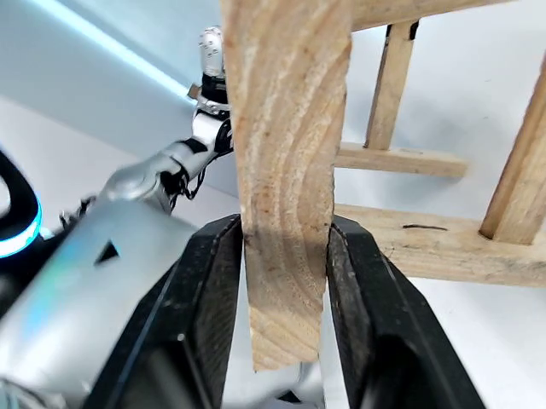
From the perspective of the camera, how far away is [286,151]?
7.5 cm

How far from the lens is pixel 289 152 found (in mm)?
75

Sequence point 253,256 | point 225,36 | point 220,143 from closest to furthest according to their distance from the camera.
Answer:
1. point 225,36
2. point 253,256
3. point 220,143

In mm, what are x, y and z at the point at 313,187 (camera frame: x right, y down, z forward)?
(11, -8, 77)

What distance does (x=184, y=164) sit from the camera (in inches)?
15.86

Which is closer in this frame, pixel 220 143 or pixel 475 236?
pixel 475 236

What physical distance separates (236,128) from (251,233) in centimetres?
3.2

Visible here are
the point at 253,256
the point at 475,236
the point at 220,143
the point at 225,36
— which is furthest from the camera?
the point at 220,143

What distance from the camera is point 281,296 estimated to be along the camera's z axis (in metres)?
0.098

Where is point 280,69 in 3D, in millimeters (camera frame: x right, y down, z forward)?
(1, -38, 68)

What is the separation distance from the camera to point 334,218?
0.088m

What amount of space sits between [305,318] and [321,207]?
50mm

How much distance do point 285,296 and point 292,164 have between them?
5.1cm

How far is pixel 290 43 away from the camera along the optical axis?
2.58 inches

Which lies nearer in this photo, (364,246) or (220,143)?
(364,246)

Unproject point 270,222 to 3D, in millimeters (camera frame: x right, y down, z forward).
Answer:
(-2, 3, 82)

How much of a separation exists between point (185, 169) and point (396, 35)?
320 mm

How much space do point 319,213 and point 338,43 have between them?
0.045m

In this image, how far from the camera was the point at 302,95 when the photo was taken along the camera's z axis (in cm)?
7.0

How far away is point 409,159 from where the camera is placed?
229 mm

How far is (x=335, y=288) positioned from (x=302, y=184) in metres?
0.032

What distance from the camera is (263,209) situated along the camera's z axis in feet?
0.262
